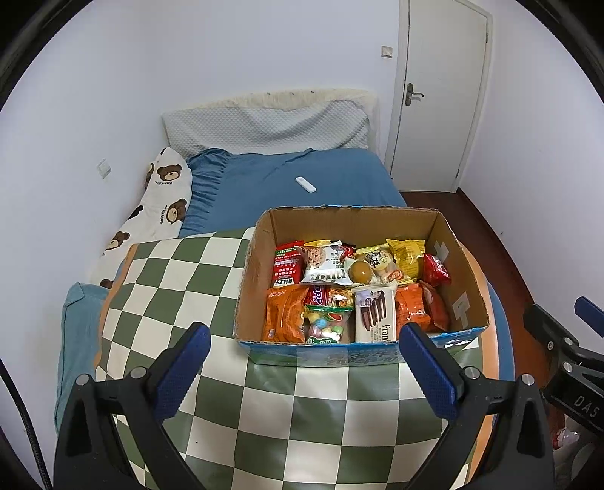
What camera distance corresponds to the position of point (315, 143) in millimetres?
1454

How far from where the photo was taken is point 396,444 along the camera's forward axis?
8.94 inches

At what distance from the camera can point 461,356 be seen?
11.27 inches

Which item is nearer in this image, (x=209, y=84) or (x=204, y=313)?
(x=204, y=313)

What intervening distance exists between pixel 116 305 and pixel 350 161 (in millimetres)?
1400

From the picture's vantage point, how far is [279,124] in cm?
134.2

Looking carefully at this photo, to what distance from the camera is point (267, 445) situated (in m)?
0.25

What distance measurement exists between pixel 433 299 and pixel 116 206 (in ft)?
4.34

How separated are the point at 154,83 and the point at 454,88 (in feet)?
7.21

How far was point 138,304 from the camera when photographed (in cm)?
38.1

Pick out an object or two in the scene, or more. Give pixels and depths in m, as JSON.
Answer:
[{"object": "blue bed", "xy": [340, 177], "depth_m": 1.251}]

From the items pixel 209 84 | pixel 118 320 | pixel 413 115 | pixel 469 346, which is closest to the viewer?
pixel 469 346

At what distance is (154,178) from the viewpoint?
1.07 m

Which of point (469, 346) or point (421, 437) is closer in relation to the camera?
point (421, 437)

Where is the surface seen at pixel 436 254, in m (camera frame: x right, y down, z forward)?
(0.253, -0.003, 0.390)

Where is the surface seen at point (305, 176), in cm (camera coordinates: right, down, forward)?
(1.8, -45.0, 126.4)

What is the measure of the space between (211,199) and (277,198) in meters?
0.37

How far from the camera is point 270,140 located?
1.42 m
